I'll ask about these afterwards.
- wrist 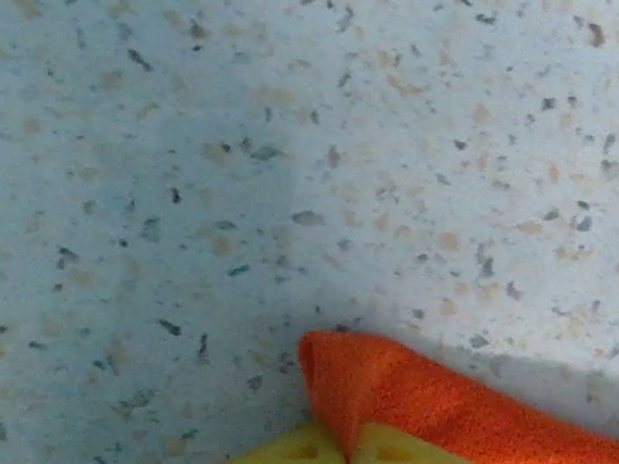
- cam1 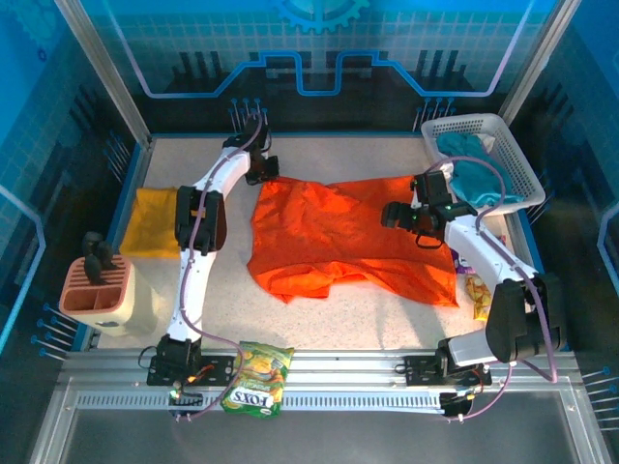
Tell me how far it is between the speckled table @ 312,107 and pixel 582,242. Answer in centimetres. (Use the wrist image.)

About 5 centimeters.

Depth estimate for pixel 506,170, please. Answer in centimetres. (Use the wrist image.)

About 10 centimeters.

